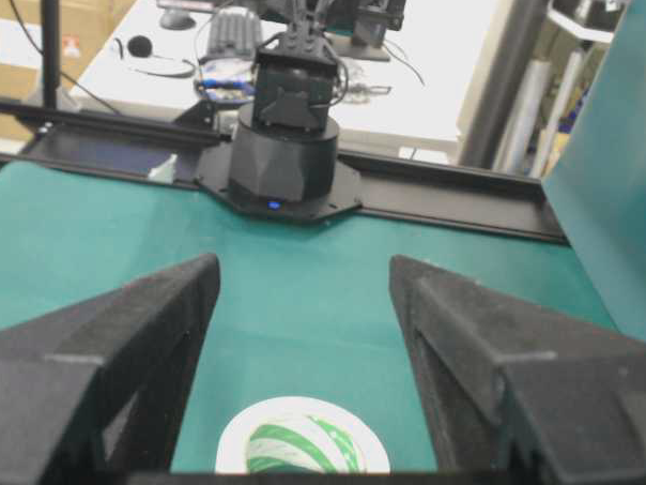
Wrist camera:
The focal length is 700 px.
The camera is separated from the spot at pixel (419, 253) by 81.4cm.
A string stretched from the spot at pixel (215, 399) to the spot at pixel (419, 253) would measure 35.1cm.
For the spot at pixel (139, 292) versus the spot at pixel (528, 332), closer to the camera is the spot at pixel (528, 332).
